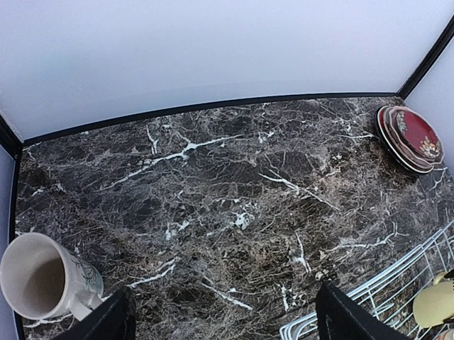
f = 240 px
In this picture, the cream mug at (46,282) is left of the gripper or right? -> left
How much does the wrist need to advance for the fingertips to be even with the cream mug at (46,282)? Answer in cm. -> ~9.9 centimeters
